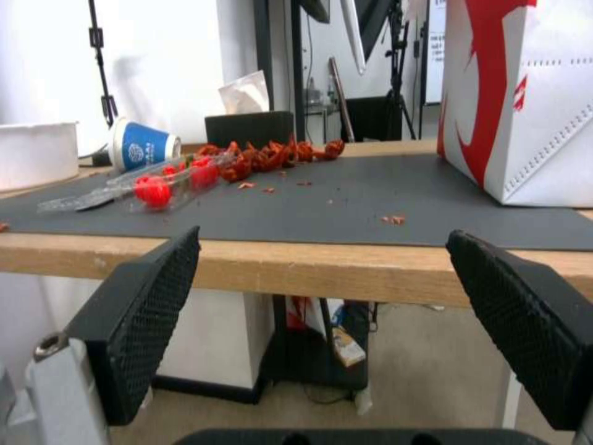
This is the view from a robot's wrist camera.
<question>closer to camera: the spot at (239,105) or the spot at (98,355)? Reply in plain English.</question>
<answer>The spot at (98,355) sits closer.</answer>
<question>Judging from the image, how far is the spot at (98,355) from the spot at (239,105)? [mm] Roughly is fine. Reply in plain English.</question>
<answer>Roughly 803 mm.</answer>
<question>Checking: how far is the spot at (540,348) from my camera right now? [mm] Roughly is fine. Reply in plain English.</question>
<answer>That's 73 mm.</answer>
